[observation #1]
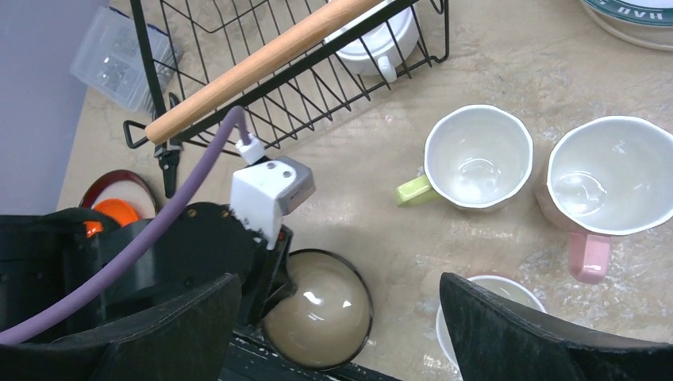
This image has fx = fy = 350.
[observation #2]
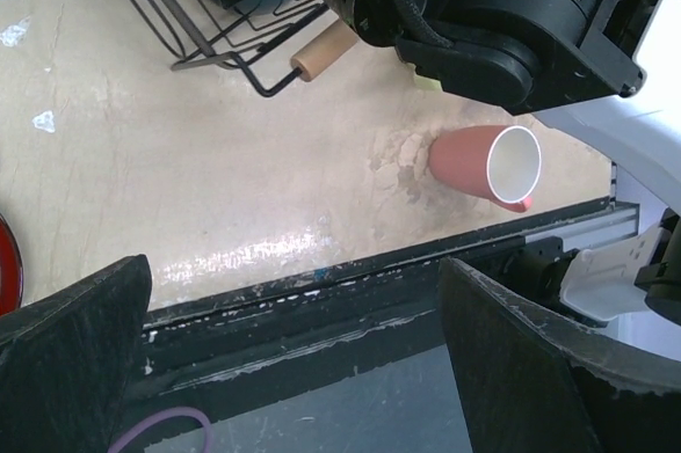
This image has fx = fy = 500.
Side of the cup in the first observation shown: right.
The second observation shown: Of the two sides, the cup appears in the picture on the right.
